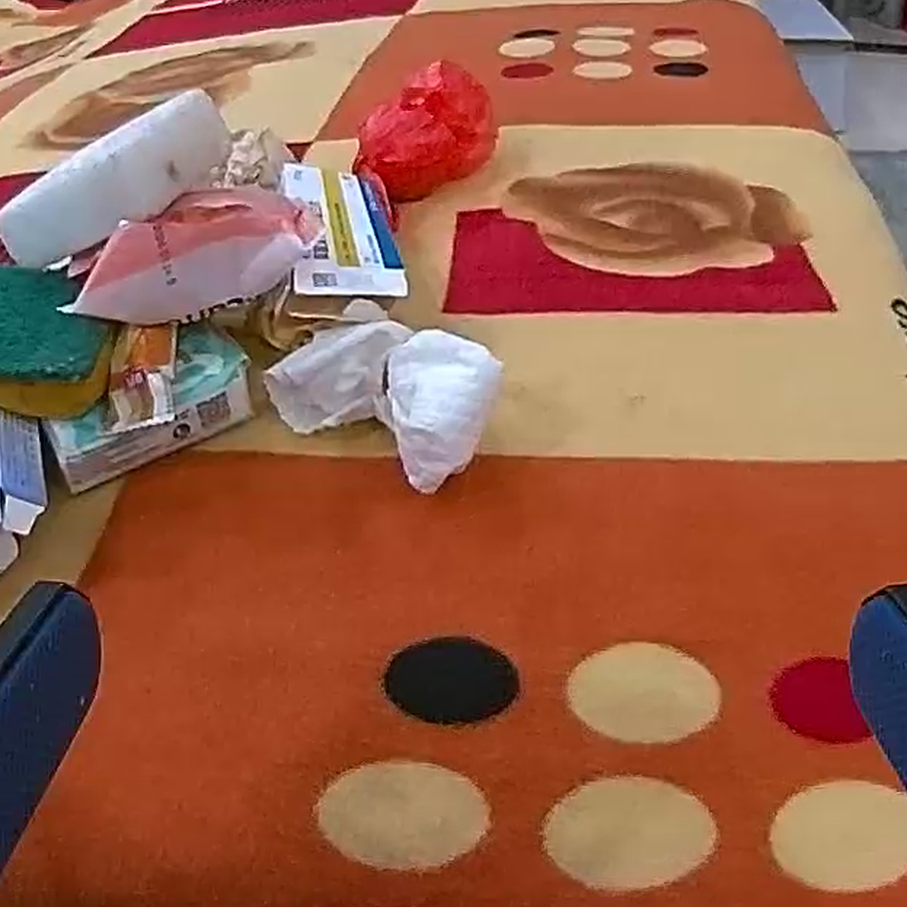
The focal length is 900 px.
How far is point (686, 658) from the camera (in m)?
0.230
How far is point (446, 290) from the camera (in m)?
0.386
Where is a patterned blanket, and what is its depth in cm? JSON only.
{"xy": [491, 805], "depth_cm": 20.1}
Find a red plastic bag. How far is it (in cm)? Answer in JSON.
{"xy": [434, 136], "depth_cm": 43.4}
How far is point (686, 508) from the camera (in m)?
0.273
